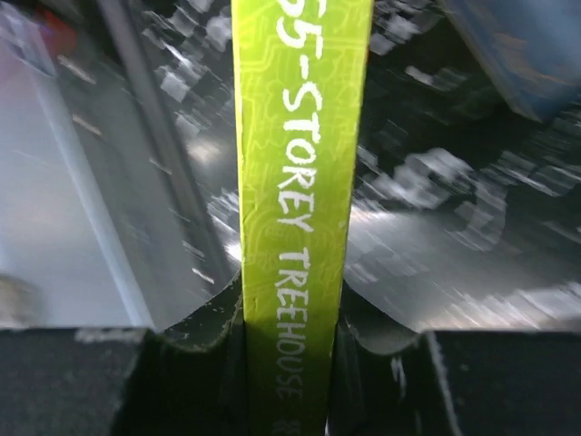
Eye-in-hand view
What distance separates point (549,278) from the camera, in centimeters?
21.1
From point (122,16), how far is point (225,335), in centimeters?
34.7
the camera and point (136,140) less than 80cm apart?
Yes.
